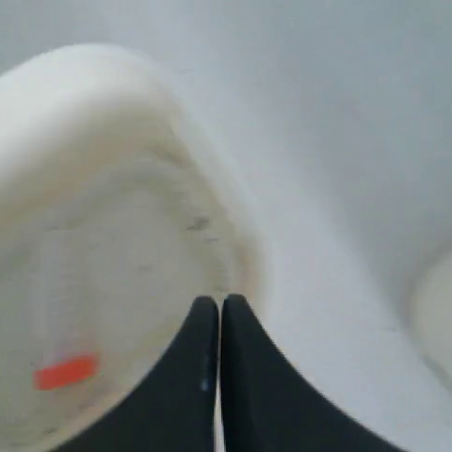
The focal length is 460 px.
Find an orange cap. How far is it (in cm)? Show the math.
Position in the image: (67, 372)
Edge pixels: (36, 383), (97, 362)
Apparent size = sqrt((97 - 36)^2 + (383 - 362)^2) = 65 px
True size ≈ 4.5 cm
Depth = focal length * true size / apparent size = 460 * 4.5 / 65 = 31.8 cm
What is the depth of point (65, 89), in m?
0.238
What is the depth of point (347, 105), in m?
0.340
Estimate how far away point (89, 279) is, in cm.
33.5
